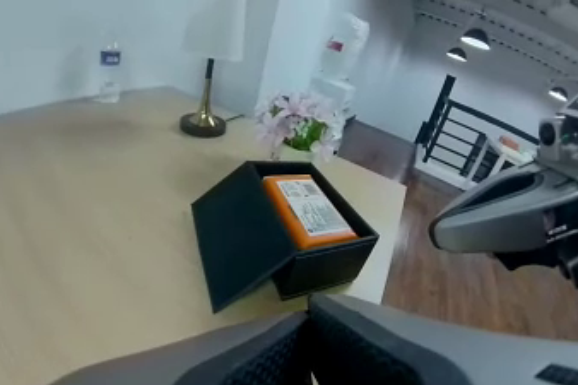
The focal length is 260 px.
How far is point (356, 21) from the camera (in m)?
1.55
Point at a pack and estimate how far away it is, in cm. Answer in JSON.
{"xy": [310, 209], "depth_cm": 35.3}
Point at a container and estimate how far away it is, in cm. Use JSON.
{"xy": [330, 262], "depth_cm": 30.3}
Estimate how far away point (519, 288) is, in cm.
156.0
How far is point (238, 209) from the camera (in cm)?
34.4
